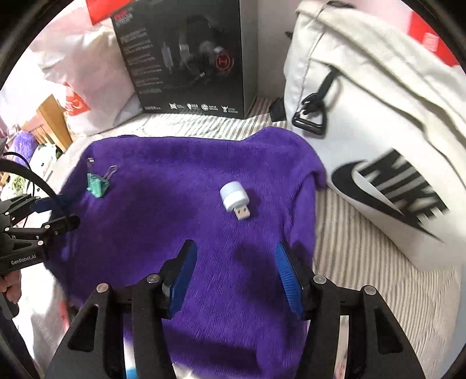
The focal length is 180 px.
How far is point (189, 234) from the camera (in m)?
0.167
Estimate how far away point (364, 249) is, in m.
0.150
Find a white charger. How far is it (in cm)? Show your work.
Position in the image: (235, 199)
Endpoints: (227, 183), (244, 218)
Span in pixels = √((244 − 227)² + (218 − 183)²) = 39 px
True span ≈ 3.6 cm
Depth = focal length × true span ÷ span in pixels = 180 × 3.6 ÷ 39 = 16.6 cm
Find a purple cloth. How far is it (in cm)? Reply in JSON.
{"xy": [235, 325], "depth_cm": 12.2}
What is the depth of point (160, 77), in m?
0.219
